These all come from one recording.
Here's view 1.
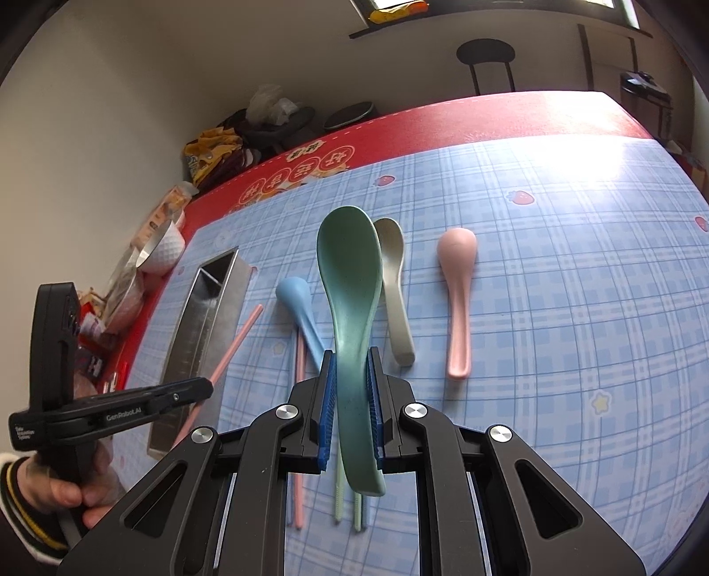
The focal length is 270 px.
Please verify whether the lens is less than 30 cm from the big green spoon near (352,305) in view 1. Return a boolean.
True
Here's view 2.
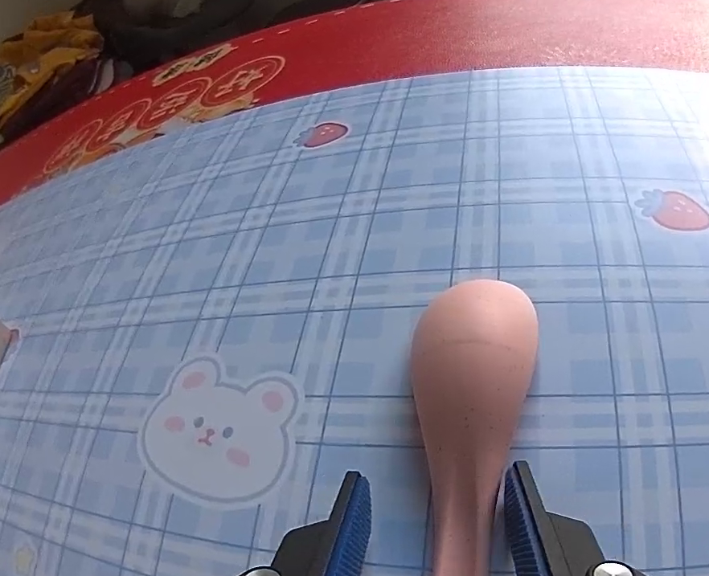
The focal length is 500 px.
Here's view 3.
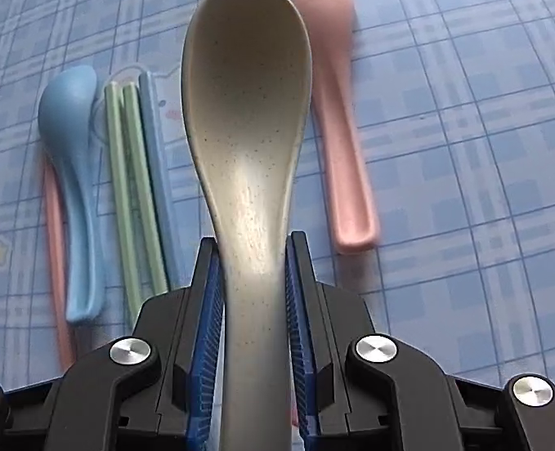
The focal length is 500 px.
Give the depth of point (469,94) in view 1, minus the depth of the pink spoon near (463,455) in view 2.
75.5 cm
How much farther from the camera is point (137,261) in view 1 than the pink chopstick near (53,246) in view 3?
32.4 cm
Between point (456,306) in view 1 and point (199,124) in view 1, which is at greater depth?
Point (199,124) in view 1
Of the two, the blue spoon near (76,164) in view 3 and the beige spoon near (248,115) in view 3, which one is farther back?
The blue spoon
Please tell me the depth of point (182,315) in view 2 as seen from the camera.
20.2 cm
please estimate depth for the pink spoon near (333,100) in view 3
19.6 cm
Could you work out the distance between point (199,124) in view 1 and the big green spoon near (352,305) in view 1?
137.7 cm
